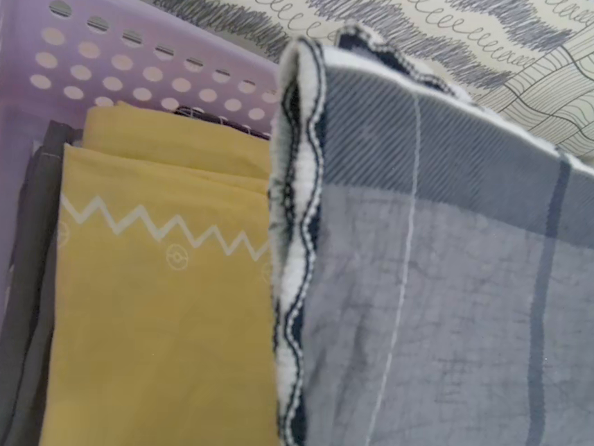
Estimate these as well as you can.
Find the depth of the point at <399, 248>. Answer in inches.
4.4 in

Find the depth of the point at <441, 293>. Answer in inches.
4.8 in

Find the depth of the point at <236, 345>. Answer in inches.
8.2 in

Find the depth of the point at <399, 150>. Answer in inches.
4.3 in

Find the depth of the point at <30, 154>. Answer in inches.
9.0 in

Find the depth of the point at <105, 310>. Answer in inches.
7.2 in

